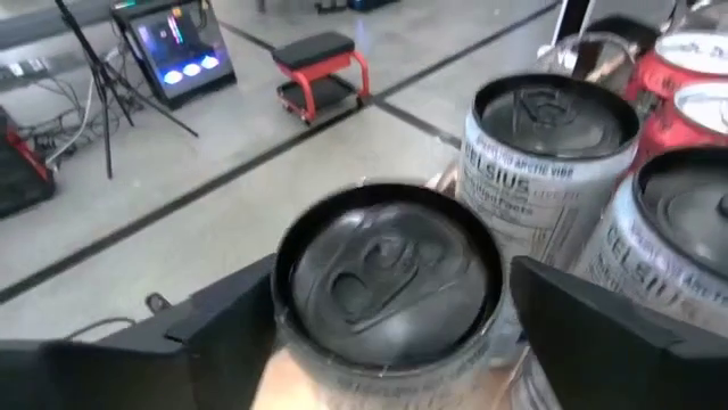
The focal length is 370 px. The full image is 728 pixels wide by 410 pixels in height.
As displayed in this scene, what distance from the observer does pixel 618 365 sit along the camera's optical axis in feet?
0.218

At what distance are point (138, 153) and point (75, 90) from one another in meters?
0.871

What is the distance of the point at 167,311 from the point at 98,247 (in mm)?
1791

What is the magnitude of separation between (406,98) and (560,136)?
2106mm

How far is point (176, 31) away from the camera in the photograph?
212.5 cm

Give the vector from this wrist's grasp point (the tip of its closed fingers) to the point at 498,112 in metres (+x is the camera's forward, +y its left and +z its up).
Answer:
(0.022, -0.037, 0.053)

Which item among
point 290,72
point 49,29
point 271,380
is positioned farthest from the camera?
point 49,29

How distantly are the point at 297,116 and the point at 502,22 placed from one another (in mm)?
1852

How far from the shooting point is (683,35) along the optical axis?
231 mm

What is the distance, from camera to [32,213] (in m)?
1.676

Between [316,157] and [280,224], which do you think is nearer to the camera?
[280,224]

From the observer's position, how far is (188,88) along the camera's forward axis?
7.500 ft

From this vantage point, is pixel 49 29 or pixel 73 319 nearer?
pixel 73 319

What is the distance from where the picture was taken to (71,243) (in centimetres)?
152.8

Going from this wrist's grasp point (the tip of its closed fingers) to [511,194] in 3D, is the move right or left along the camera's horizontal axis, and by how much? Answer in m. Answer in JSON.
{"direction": "right", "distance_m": 0.038}

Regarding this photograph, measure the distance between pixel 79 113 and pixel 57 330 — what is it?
1.594 m

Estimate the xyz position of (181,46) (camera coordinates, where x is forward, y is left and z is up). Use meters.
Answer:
(2.183, 1.112, 0.969)

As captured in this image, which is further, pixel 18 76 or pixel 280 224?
pixel 18 76

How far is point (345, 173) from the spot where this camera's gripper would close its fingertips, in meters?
1.602

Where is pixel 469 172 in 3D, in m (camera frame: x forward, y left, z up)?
(0.137, -0.038, 0.013)

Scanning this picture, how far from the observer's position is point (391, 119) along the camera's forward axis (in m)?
1.983

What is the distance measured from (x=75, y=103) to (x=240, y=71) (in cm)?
103.5

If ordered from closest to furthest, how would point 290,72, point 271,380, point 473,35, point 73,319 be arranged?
point 271,380 < point 73,319 < point 290,72 < point 473,35

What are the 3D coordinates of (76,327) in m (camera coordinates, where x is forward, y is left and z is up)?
(1.250, 0.998, -0.408)

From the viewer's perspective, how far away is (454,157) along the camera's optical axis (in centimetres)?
172.4

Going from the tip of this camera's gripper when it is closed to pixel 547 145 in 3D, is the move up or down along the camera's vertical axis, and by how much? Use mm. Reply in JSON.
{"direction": "up", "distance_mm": 39}

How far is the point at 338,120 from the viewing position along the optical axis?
79.28 inches
